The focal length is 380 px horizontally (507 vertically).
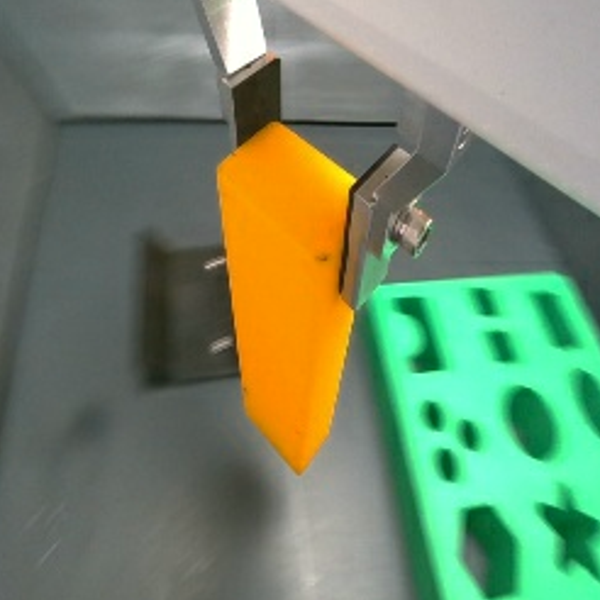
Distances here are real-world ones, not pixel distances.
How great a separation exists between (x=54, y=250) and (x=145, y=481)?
22.0 cm

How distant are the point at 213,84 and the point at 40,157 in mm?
224

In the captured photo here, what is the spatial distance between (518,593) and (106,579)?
30.5cm

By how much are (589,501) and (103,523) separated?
15.51 inches

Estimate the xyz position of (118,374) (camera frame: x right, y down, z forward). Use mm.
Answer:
(-171, 53, 351)

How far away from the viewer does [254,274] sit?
156 mm

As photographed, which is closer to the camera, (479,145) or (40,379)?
(40,379)

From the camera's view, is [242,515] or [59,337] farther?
[59,337]

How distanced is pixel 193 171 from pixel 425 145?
0.415 metres

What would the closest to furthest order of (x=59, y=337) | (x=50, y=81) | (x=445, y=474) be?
(x=445, y=474), (x=59, y=337), (x=50, y=81)

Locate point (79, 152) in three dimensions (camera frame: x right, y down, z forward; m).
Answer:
(-0.275, -0.138, 0.462)

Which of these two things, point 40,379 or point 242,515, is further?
point 40,379

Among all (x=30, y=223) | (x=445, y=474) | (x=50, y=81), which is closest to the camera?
(x=445, y=474)

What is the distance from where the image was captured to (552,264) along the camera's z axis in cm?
50.3

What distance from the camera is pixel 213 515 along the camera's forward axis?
31.3 cm

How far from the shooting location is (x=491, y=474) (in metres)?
0.313

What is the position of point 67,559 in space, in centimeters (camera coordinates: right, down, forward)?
(-17.8, 14.9, 28.3)

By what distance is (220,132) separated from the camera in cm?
51.7

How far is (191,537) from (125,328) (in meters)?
0.165

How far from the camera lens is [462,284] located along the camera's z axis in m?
0.397

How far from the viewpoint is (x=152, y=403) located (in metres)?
0.345

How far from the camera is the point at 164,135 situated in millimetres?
498

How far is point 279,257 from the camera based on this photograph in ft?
0.451
